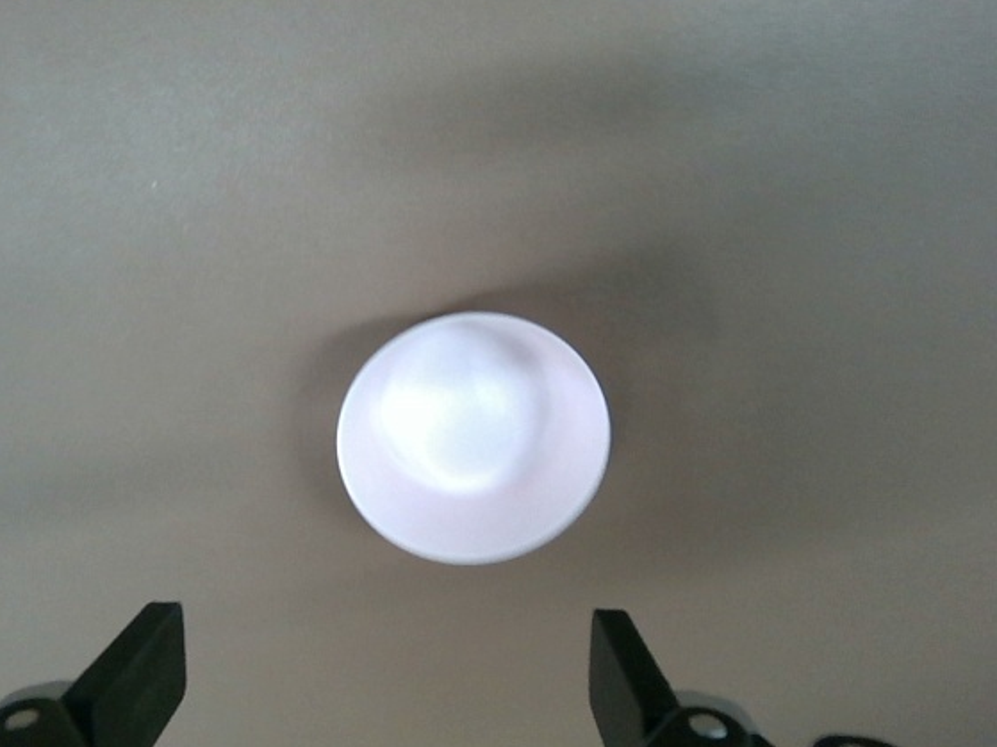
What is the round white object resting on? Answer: A plain greyish-beige surface
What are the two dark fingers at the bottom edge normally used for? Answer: Gripping objects
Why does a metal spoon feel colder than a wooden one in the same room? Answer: Metal conducts heat away from your hand faster than wood does.
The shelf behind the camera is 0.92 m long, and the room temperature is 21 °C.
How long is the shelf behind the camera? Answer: The shelf is 0.92 m long.
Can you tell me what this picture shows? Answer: A round white cup-like or bowl-like object sits on a plain greyish-beige surface, with two dark gripper fingers at the bottom edge.
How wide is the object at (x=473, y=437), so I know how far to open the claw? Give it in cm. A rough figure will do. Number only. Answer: 12
